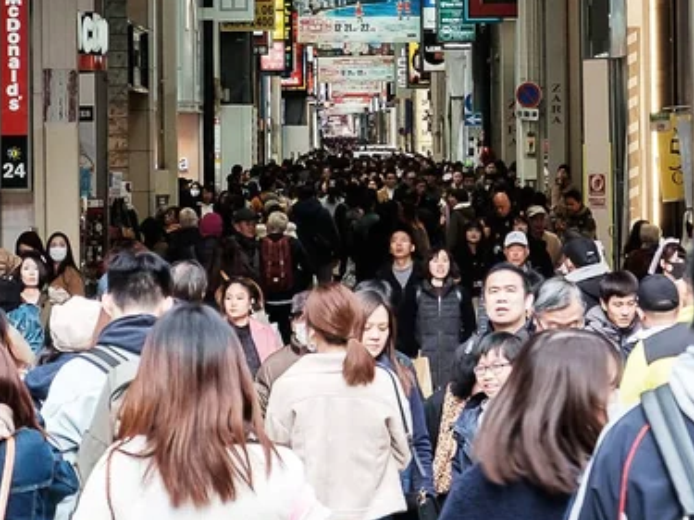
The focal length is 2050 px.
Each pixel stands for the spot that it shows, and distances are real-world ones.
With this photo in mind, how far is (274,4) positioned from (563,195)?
22.2 m

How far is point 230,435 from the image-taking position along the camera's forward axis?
4754 millimetres

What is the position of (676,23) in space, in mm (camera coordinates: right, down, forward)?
(3594, -2585, 22253)

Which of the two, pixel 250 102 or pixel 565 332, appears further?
pixel 250 102

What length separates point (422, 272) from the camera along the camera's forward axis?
49.1 feet

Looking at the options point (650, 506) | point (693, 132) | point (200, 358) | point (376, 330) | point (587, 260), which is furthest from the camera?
point (693, 132)

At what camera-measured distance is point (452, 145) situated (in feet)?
248

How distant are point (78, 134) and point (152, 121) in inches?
502

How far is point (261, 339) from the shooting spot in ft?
36.5

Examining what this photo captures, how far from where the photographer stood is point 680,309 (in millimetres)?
9164

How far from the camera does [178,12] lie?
3772cm

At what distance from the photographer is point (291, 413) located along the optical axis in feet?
25.6

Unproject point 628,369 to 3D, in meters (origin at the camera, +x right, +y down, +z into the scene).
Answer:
(1.01, 0.39, 7.32)

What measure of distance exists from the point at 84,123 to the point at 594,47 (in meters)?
11.0

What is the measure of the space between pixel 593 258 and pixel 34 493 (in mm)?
7104

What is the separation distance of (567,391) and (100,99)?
61.1ft

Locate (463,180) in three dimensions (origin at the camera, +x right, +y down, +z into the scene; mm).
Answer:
(2128, -1452, 37304)

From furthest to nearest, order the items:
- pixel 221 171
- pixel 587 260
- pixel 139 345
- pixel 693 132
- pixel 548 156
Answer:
pixel 221 171 → pixel 548 156 → pixel 693 132 → pixel 587 260 → pixel 139 345

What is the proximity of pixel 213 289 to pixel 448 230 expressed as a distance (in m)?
6.88

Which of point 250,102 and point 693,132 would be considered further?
point 250,102

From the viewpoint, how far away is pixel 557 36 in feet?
118

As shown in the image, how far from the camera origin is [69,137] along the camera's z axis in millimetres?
19496
